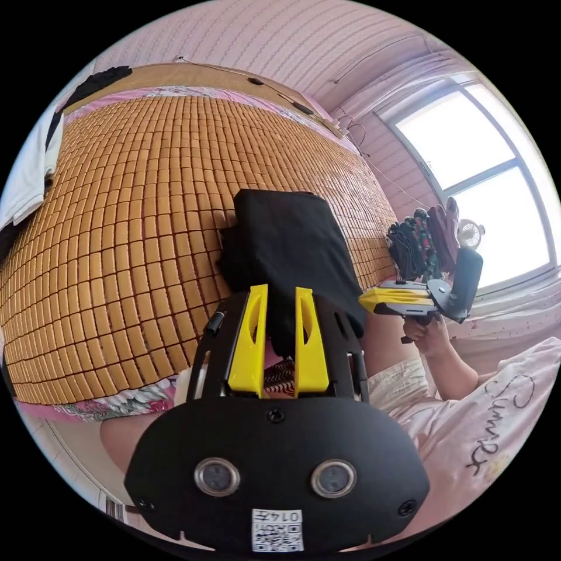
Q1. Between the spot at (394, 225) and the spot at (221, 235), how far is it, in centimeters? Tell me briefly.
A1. The distance is about 69.7 cm.

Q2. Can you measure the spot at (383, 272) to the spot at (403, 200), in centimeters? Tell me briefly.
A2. approx 120.8 cm

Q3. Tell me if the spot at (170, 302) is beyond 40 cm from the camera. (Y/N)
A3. N

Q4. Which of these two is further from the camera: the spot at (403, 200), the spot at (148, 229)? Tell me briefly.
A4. The spot at (403, 200) is further away.

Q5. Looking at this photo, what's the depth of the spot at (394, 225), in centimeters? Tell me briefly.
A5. It's about 59.1 cm away.

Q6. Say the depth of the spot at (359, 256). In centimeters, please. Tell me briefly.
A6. Looks like 45.9 cm.

